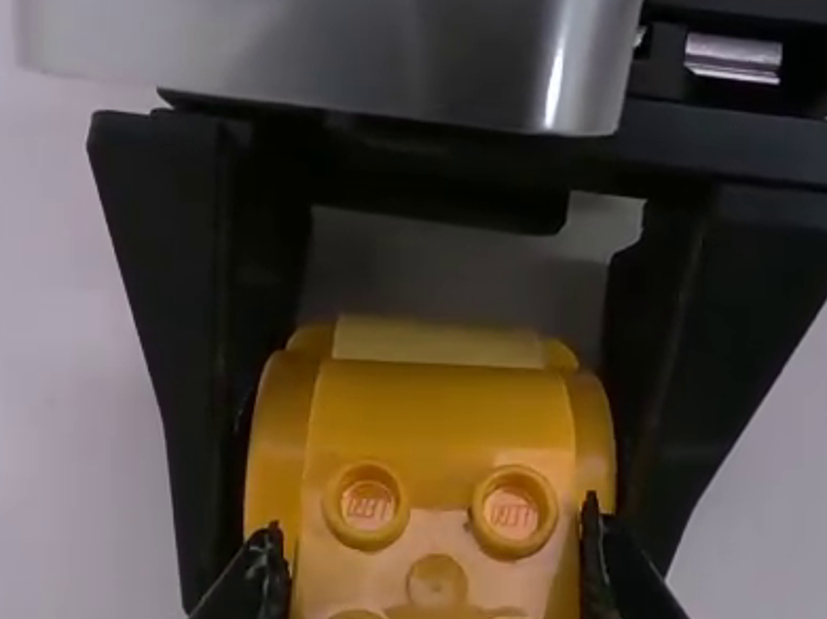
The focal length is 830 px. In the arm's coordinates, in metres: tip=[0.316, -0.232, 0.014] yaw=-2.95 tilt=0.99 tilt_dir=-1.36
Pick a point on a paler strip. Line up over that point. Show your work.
Paler strip: pixel (443, 341)
Spot straight below the gripper: (398, 577)
Error right in the picture: about 0.006 m
Error up in the picture: about 0.031 m
Picture right, in the arm's axes = (cos(yaw), sin(yaw)) = (cos(-2.95), sin(-2.95)) = (-0.982, -0.190)
Picture up, in the arm's axes = (-sin(yaw), cos(yaw)) = (0.190, -0.982)
Move = error right * picture right + error up * picture up = 0.006 * (-0.982, -0.190) + 0.031 * (0.190, -0.982) = (0.000, -0.032) m
Goal = tip + move = (0.316, -0.232) + (0.000, -0.032) = (0.316, -0.264) m
Length of the move = sqrt(0.000^2 + (-0.032)^2) = 0.032 m
Lined up before the move (within 0.02 m)? 0.032 >= 0.02, so no
